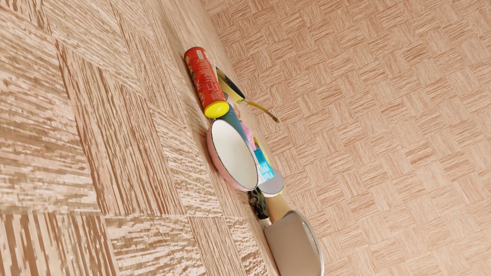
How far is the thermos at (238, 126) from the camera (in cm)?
102.3
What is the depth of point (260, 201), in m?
1.044
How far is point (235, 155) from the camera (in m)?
0.839
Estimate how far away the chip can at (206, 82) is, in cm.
101.4
